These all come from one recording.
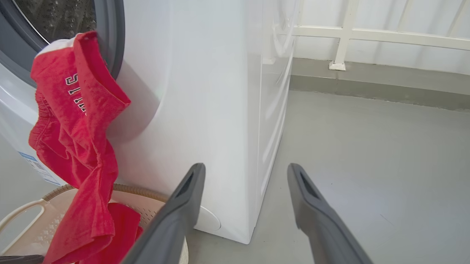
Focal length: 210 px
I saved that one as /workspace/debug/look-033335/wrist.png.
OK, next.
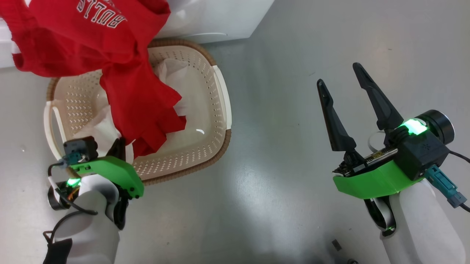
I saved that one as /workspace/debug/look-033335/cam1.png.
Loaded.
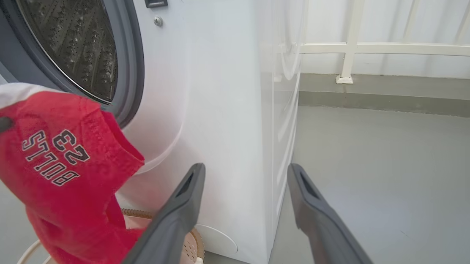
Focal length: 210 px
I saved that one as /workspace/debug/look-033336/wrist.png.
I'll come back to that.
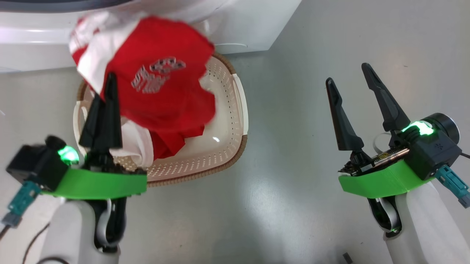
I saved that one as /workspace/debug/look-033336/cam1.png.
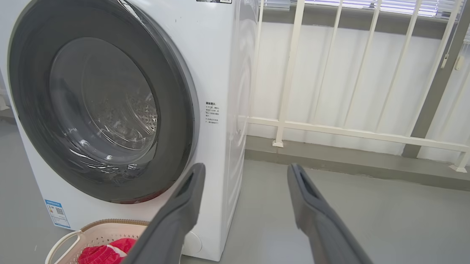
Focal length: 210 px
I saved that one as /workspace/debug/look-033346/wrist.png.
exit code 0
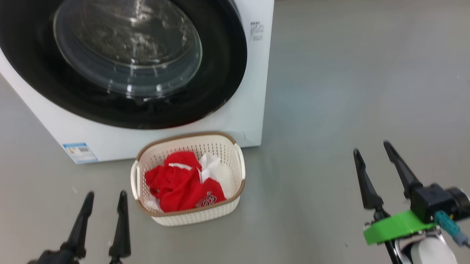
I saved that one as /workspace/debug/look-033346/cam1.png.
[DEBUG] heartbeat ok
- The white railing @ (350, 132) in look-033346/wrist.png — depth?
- approximately 131.0cm
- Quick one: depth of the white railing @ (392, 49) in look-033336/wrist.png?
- approximately 90.4cm
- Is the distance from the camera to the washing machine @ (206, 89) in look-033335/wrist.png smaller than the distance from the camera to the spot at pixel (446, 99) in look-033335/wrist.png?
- yes
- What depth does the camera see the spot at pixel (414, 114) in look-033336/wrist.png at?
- approximately 85.7cm
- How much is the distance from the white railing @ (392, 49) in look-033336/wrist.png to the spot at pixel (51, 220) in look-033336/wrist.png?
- approximately 120.5cm
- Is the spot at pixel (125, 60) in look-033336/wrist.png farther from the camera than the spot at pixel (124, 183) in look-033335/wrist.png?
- no
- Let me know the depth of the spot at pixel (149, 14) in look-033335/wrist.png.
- approximately 21.1cm
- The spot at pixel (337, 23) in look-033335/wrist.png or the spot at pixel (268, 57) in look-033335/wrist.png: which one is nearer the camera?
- the spot at pixel (268, 57) in look-033335/wrist.png
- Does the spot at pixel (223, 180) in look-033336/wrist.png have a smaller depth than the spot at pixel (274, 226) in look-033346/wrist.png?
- yes
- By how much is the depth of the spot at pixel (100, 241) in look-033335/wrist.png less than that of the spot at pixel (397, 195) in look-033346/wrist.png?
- 78.9cm
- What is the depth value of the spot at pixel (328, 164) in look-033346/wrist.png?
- approximately 126.6cm
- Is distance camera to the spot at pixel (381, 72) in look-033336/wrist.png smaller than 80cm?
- no
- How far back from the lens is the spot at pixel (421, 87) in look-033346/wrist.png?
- approximately 126.9cm
